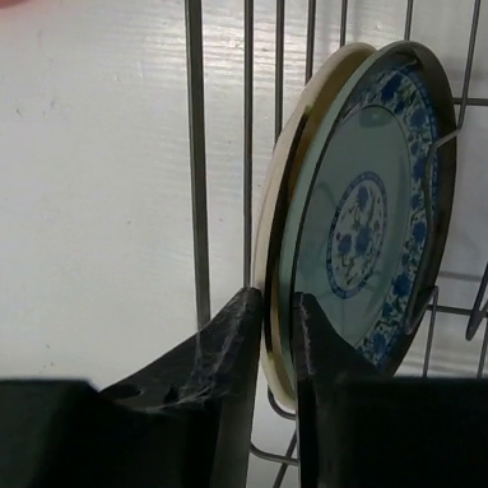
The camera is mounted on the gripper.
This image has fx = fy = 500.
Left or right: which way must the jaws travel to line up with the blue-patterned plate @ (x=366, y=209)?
Should be right.
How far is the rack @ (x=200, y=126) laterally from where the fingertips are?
Just about 51 millimeters left.
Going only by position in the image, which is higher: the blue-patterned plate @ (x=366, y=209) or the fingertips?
In the image, the blue-patterned plate @ (x=366, y=209) appears higher than the fingertips.
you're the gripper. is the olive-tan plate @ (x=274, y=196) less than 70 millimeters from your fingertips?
yes
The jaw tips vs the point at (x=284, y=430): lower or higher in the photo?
In the photo, the jaw tips appear higher than the point at (x=284, y=430).
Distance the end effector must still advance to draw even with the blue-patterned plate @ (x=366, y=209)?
57 millimeters.
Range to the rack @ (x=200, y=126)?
Somewhere near 292 millimeters.
